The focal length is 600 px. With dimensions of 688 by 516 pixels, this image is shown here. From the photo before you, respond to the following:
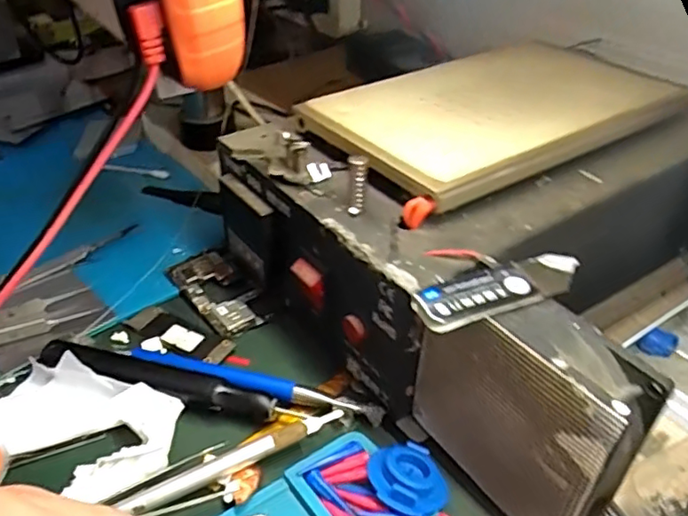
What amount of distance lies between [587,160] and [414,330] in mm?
132

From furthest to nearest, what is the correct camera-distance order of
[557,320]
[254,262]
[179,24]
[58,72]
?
[58,72] → [254,262] → [179,24] → [557,320]

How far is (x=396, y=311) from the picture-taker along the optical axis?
237 mm

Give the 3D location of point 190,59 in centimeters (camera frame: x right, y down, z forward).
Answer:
(-6.4, -8.2, 24.6)

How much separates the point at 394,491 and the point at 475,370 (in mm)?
59

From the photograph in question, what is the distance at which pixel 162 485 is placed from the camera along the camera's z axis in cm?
24.3

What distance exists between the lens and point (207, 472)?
0.25m

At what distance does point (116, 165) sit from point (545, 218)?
331 millimetres

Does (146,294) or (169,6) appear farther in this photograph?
(146,294)

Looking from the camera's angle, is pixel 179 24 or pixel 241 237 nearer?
pixel 179 24

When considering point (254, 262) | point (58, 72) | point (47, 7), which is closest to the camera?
point (254, 262)

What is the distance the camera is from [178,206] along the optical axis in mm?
423

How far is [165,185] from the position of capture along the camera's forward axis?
44.8 centimetres

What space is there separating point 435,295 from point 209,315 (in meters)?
0.16

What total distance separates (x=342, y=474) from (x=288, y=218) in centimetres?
11.8

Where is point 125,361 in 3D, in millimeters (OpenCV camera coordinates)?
(-108, 51, 290)

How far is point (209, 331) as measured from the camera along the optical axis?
0.32 metres

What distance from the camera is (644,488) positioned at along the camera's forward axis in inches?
10.13

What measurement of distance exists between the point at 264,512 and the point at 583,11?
0.51 metres

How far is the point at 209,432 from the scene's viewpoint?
272mm

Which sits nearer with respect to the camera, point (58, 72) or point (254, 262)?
point (254, 262)

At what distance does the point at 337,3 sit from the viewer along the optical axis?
0.63 metres

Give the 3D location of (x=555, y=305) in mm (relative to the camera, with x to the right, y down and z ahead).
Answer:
(74, 17, 216)
